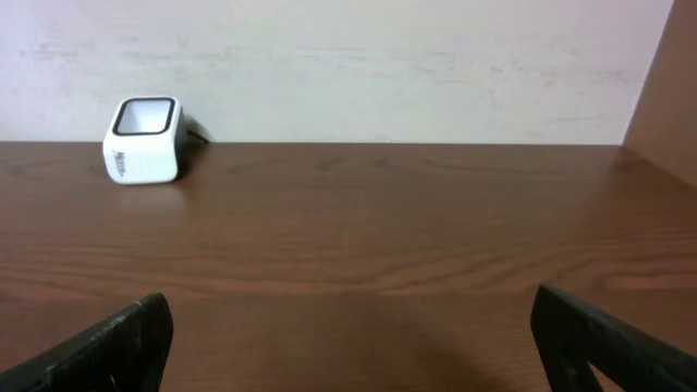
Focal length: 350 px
From the viewpoint of this photo, the spot at pixel column 284, row 195 is 463 millimeters away.
In this photo, of the spot at pixel column 673, row 26 and the spot at pixel column 582, row 243, the more distant one is the spot at pixel column 673, row 26.
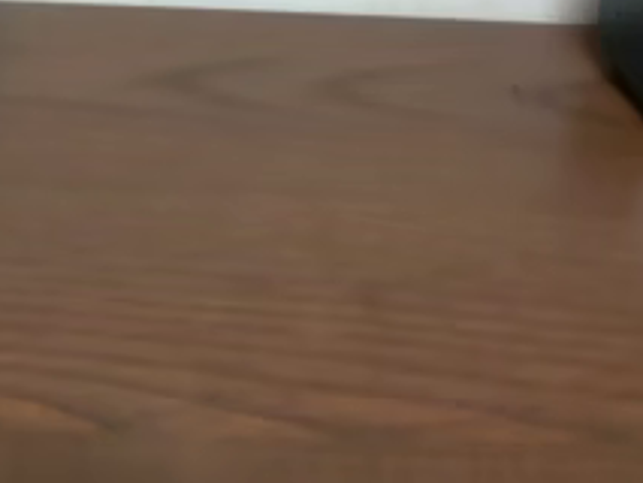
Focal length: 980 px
From the viewpoint of this photo, the spot at pixel column 466, row 342 is 374 millimeters away.
In this photo, of the spot at pixel column 363, row 239 and the spot at pixel column 378, row 390, the more distant one is the spot at pixel column 363, row 239.
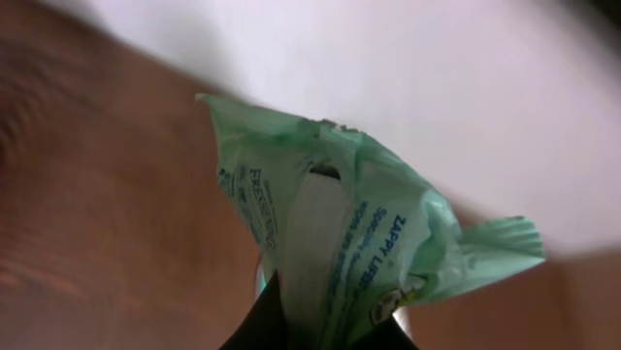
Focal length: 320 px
From the viewpoint of this photo, the spot at pixel column 514, row 192 is 677 millimeters away.
In this photo, of the spot at pixel column 90, row 182 and the spot at pixel column 11, row 239, the more distant one is the spot at pixel column 90, row 182.
